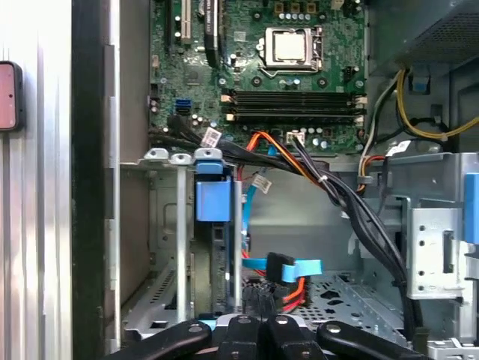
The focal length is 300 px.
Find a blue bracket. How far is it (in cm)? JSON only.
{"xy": [471, 179], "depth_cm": 19.0}
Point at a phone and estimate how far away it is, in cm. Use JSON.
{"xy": [10, 71], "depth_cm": 33.3}
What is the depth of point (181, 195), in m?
0.199
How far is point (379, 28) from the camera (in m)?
0.324
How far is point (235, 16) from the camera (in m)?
0.337
